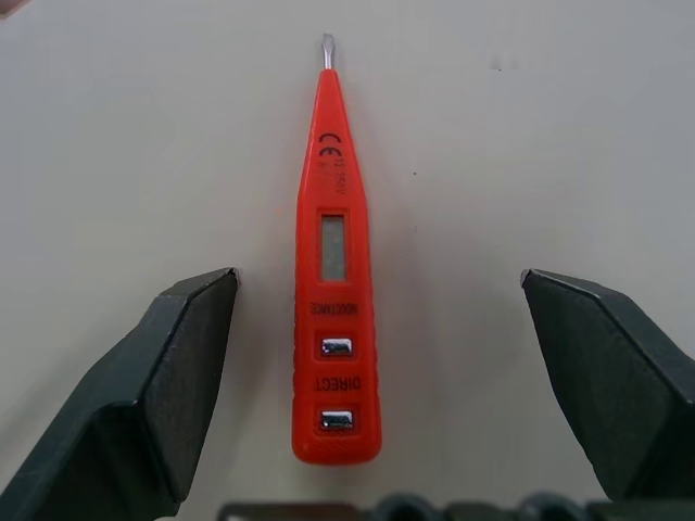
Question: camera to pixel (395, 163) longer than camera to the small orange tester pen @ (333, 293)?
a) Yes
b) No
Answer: a)

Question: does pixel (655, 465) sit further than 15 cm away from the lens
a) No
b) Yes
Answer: a)

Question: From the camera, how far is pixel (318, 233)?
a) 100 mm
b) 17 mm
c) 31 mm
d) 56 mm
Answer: a)

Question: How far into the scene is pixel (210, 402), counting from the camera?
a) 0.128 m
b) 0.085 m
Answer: b)

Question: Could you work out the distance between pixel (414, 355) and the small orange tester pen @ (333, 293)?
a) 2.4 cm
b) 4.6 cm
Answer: a)

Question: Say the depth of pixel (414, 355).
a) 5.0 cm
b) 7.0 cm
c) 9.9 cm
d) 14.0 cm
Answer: c)

